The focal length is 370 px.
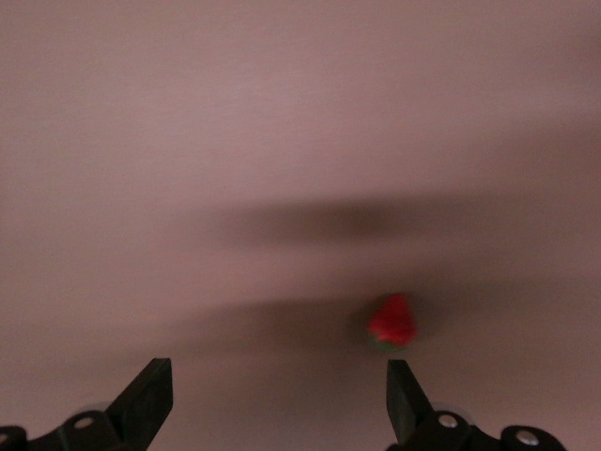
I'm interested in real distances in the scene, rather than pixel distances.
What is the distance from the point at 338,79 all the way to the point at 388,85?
3.2 centimetres

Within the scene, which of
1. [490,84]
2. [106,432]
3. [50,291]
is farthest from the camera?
[50,291]

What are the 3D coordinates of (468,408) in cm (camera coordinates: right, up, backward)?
(12.6, -13.7, -27.6)

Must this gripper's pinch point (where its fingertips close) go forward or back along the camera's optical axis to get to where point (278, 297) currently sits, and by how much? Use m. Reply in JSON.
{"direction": "forward", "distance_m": 0.093}

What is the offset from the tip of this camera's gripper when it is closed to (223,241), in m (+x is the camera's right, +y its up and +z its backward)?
(-0.045, 0.054, -0.084)

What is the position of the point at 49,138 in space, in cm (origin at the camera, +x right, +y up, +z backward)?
(-16.5, 5.9, -23.4)

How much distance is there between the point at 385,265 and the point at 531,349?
13.0cm

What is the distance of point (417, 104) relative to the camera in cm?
23.3

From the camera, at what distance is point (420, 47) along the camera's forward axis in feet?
0.741

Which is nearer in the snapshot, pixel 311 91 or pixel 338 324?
pixel 311 91

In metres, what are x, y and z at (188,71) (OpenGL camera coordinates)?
(-0.072, 0.099, -0.227)

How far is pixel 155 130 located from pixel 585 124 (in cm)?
28.0

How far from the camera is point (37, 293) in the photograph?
0.834 ft

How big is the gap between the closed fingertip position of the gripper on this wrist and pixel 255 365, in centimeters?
11.3

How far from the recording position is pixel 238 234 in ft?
0.814

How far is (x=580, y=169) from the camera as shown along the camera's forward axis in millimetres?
242

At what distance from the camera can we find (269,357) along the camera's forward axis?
0.266 m

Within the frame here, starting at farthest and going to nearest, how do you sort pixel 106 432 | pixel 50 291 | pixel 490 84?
pixel 50 291 → pixel 490 84 → pixel 106 432

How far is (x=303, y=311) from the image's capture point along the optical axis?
0.852 ft

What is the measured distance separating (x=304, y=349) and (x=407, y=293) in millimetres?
84

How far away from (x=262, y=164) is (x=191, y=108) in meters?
0.057

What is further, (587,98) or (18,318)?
(18,318)

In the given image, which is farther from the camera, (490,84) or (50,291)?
(50,291)

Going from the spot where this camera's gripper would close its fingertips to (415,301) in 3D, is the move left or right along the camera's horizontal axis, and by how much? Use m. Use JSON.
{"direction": "right", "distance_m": 0.090}

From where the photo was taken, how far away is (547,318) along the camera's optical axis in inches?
10.35

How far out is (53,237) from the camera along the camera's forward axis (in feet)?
0.810
